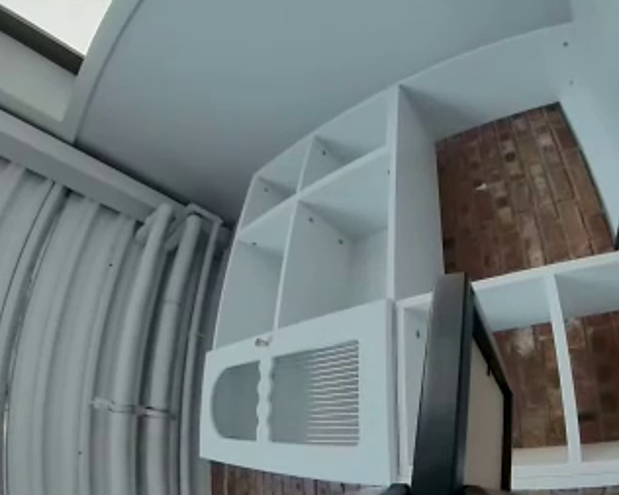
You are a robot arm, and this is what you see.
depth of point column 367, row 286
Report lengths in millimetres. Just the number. 886
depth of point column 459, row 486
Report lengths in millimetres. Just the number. 72
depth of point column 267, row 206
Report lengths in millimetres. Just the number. 1247
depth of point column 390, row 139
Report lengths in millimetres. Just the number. 737
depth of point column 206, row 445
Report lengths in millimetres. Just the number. 738
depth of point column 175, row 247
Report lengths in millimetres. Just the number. 1851
